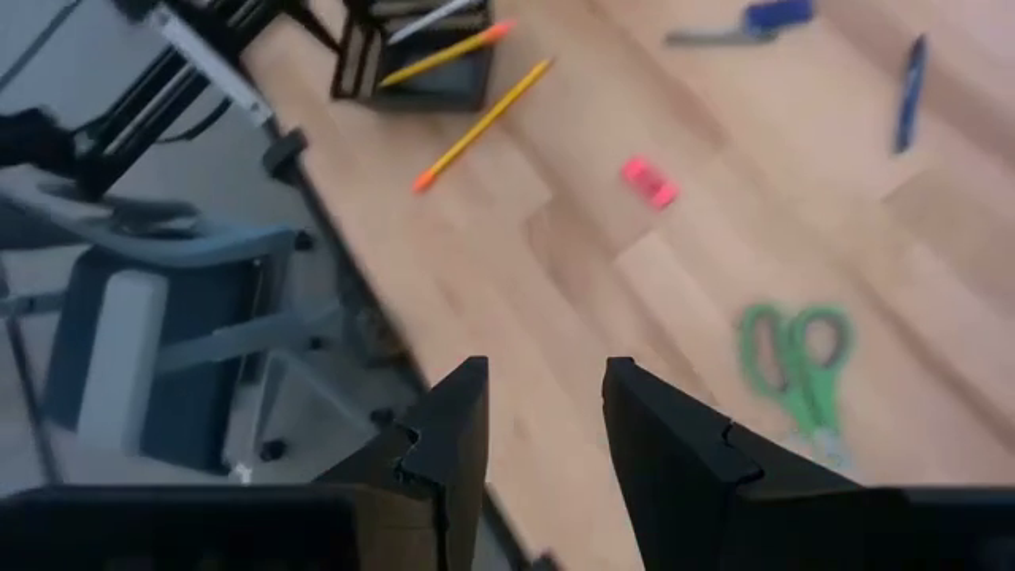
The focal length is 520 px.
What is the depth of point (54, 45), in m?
2.134
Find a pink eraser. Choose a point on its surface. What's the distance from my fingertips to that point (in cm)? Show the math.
Where the fingertips would meet: at (552, 376), depth ≈ 10.9 cm
Pink eraser: at (649, 181), depth ≈ 43.1 cm
Forward = object depth - fingertip depth = 43.1 - 10.9 = 32.2 cm
Right of the fingertips ≈ 11.2 cm
Down from the fingertips ≈ -10.8 cm
Distance = √(forward² + right² + down²) = √(32.2² + 11.2² + (-10.8)²) = 35.8 cm
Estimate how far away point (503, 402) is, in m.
0.453
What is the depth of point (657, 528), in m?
0.083
